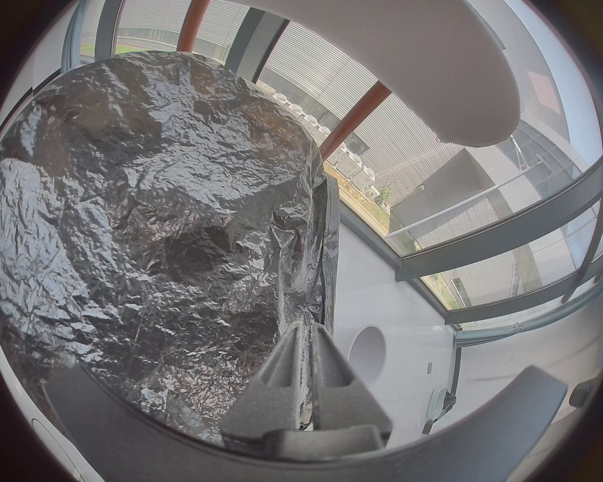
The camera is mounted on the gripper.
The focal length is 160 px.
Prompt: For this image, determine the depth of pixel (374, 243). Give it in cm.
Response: I'd estimate 99.5 centimeters.

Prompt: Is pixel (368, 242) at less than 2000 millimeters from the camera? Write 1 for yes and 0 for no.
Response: 1

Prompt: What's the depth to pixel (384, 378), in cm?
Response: It's 74.9 centimeters away.

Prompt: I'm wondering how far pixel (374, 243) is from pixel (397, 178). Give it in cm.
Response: I'd say 44.6 centimeters.

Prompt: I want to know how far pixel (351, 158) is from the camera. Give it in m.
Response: About 0.675 meters.

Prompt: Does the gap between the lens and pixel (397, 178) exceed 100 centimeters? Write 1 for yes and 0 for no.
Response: 0

